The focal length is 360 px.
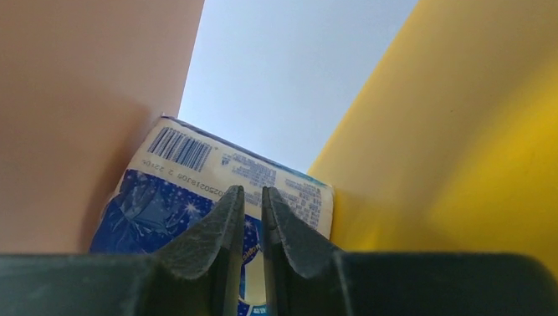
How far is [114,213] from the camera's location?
0.16 m

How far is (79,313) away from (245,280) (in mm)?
142

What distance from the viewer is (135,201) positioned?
0.16 meters

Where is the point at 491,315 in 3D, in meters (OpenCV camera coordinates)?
(0.018, 0.013, 0.032)

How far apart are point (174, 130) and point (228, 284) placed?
111 millimetres

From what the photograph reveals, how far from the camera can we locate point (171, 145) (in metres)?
0.18

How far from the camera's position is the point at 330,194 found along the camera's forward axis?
0.679 ft

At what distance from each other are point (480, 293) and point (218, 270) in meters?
0.05

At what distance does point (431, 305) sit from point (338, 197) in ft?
0.60

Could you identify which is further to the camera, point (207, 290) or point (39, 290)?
point (207, 290)

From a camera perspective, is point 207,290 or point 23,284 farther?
point 207,290

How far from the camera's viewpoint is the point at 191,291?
46mm

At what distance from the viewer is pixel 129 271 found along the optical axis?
33 mm

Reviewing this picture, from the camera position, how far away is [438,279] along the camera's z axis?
0.03 meters

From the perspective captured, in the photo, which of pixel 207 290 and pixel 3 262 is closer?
pixel 3 262

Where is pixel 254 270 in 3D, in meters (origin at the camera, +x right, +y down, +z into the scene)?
(-0.011, 0.051, 0.167)

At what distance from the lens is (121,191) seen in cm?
16.3

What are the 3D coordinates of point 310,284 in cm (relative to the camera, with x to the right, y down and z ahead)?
(0.4, 1.5, 4.5)

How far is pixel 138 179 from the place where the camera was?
0.17 meters

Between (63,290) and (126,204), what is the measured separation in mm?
140
